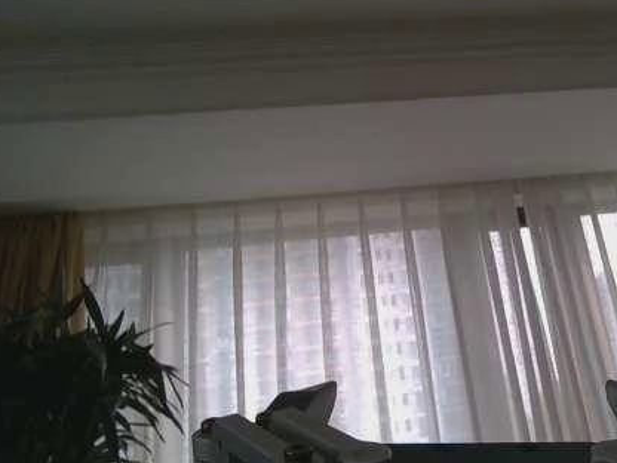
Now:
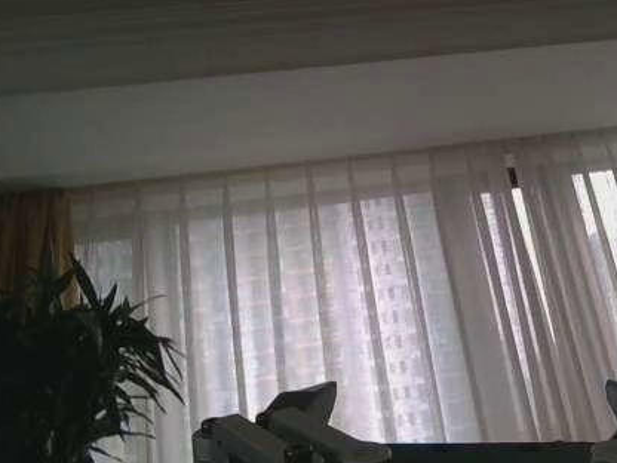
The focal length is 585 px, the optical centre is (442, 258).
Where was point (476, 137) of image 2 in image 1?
[487, 176]
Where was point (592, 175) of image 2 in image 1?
[600, 217]
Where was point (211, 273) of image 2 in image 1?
[218, 298]
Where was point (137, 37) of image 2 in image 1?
[159, 70]
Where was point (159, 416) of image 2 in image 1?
[158, 444]
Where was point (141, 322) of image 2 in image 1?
[146, 349]
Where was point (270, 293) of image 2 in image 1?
[276, 320]
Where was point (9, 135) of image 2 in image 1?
[29, 160]
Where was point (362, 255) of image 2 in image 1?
[369, 287]
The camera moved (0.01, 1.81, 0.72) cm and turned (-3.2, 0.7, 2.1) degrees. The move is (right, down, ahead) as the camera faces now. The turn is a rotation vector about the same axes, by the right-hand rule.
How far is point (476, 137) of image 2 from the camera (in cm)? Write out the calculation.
Match in image 1: (487, 176)
Lens distortion: small
Without the rotation = (487, 176) rotated by (3.2, -0.7, -2.1) degrees = (477, 141)
Disparity in y = 141 − 137 = 4 px, too small to triangulate
Estimated depth ≈ 262.4 cm
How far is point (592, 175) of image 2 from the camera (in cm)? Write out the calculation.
Match in image 1: (600, 217)
Lens distortion: small
Without the rotation = (600, 217) rotated by (3.2, -0.7, -2.1) degrees = (591, 179)
Disparity in y = 179 − 175 = 4 px, too small to triangulate
Estimated depth ≈ 288.6 cm
